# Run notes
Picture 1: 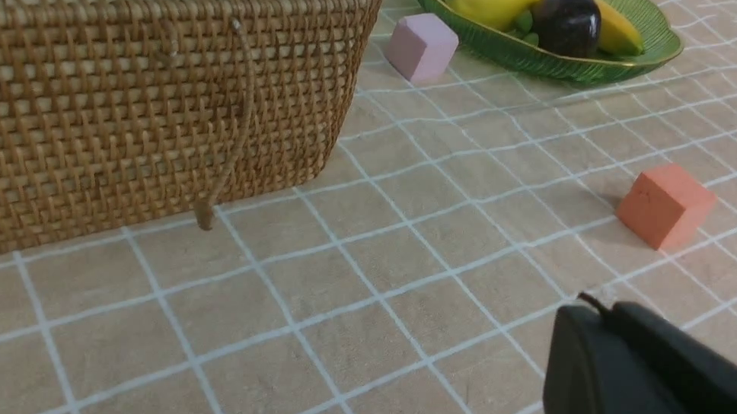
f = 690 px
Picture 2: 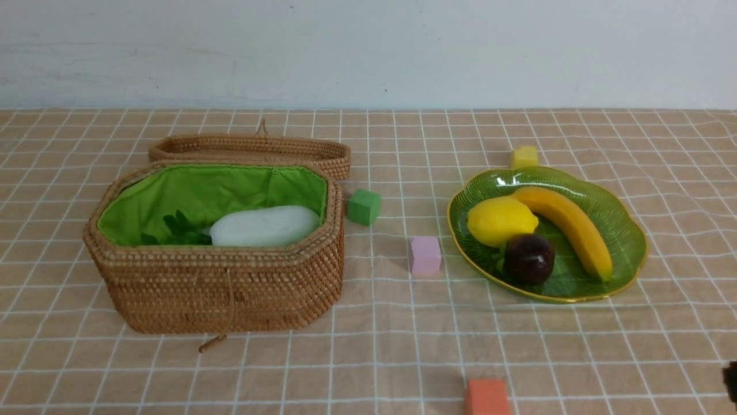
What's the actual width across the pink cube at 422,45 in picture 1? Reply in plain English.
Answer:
The pink cube at 422,45 in picture 1: about 4.8 centimeters.
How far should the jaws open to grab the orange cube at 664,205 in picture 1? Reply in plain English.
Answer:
The orange cube at 664,205 in picture 1: about 4.7 centimeters.
